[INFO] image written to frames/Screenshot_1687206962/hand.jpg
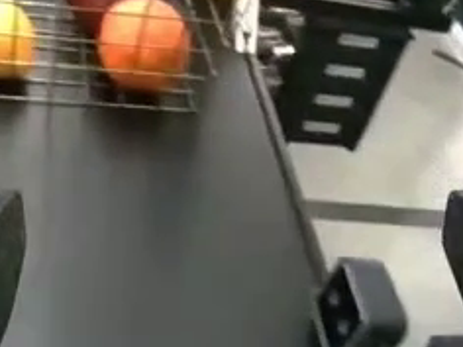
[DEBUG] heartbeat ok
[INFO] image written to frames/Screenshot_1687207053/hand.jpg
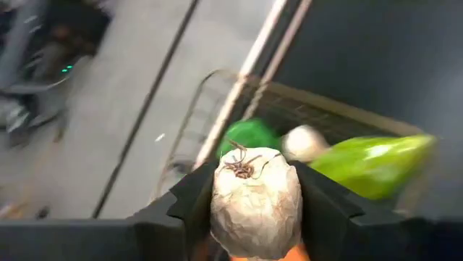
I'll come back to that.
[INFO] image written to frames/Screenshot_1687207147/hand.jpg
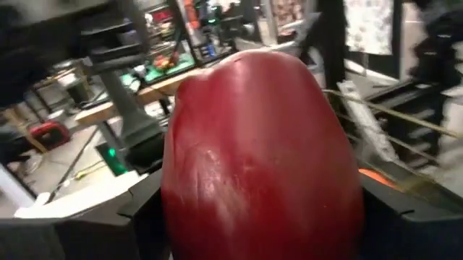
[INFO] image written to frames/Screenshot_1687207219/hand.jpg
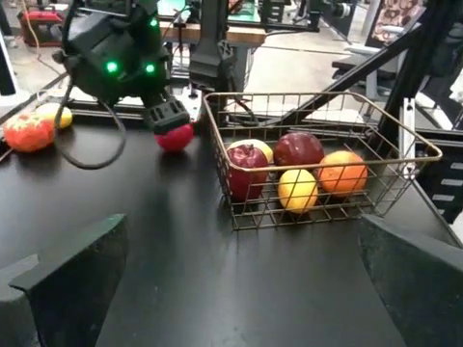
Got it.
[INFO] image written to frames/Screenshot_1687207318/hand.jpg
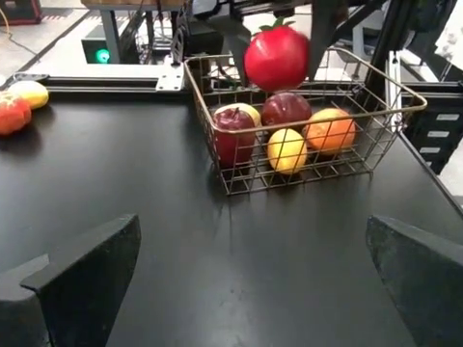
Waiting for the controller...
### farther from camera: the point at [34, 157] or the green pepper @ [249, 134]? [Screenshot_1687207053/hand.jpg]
point at [34, 157]

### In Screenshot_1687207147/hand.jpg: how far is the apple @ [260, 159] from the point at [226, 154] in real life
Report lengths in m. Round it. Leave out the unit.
0.01

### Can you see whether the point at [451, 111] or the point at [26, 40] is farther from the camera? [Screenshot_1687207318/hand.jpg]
point at [26, 40]

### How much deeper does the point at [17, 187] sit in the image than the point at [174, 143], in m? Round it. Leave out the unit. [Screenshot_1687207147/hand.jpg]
2.25

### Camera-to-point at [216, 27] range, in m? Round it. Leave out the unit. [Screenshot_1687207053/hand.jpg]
1.57

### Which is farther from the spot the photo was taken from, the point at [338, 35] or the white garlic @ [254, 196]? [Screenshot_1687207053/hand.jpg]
point at [338, 35]

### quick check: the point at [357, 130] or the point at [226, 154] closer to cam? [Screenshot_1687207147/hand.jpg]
point at [226, 154]

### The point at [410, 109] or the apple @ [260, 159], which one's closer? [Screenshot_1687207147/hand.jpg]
apple @ [260, 159]

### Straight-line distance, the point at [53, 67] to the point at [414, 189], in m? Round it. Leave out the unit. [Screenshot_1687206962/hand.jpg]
1.73

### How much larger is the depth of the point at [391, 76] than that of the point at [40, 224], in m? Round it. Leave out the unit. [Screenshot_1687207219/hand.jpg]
1.54

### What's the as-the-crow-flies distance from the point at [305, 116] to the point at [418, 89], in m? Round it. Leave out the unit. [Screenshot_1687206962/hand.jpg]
1.90

